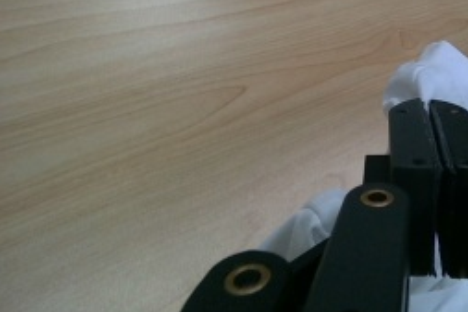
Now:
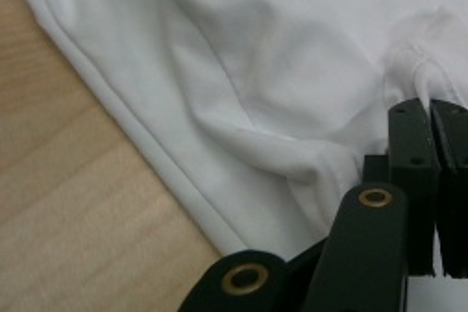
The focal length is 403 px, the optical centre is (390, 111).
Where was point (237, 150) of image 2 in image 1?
out of view
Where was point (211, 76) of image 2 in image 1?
out of view
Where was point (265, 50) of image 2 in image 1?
out of view
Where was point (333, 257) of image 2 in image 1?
on the gripper
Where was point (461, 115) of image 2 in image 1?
on the gripper
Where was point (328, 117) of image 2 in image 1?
out of view
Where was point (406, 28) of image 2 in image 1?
out of view
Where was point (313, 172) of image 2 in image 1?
out of view
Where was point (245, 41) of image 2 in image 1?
out of view
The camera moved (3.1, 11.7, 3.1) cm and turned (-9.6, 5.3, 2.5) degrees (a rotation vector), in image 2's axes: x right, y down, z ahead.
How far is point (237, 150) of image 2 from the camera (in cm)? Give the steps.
Same point in image 1: out of view, so can't triangulate
Depth by eye ≈ 8.5 cm
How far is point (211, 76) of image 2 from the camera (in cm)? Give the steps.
Same point in image 1: out of view, so can't triangulate
Depth by eye ≈ 8.9 cm
